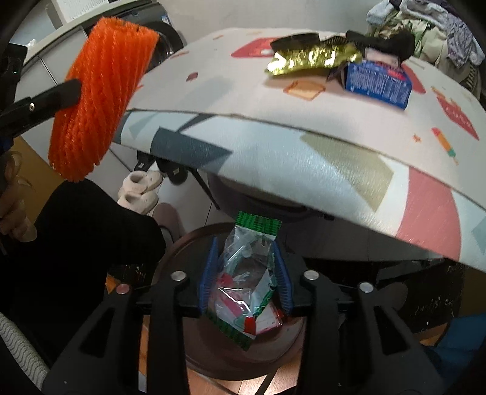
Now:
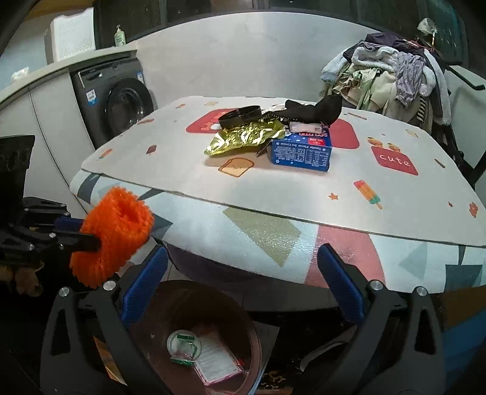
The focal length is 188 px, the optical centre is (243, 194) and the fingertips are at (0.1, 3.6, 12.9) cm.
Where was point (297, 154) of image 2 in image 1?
[375, 84]
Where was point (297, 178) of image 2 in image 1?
[377, 110]
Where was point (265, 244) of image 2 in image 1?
[357, 182]
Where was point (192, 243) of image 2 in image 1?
[261, 177]
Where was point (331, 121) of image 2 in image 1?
[403, 58]
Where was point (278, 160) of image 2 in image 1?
[353, 87]
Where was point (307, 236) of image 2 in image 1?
[400, 179]
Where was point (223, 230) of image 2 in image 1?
[304, 160]
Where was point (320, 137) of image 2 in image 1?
[396, 71]
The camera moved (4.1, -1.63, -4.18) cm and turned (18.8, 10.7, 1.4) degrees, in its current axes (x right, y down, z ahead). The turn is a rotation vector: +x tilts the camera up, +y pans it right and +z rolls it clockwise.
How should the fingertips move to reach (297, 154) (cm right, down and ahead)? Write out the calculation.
Match in image 1: (375, 84)
Lens distortion: too large to triangulate
Depth ≈ 24.1 cm
Right of the camera ≈ 7.3 cm
Down from the camera ≈ -5.5 cm
Offset = (right, down, depth) - fingertips = (7.3, -5.5, 24.1) - (0.1, 3.6, 12.9) = (7.2, -9.1, 11.2) cm
Between the fingers? no
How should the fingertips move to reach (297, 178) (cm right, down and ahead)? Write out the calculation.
Match in image 1: (377, 110)
Lens distortion: too large to triangulate
Depth ≈ 23.7 cm
Right of the camera ≈ 7.1 cm
Down from the camera ≈ -2.2 cm
Offset = (right, down, depth) - fingertips = (7.1, -2.2, 23.7) - (0.1, 3.6, 12.9) = (7.0, -5.8, 10.8) cm
Between the fingers? no
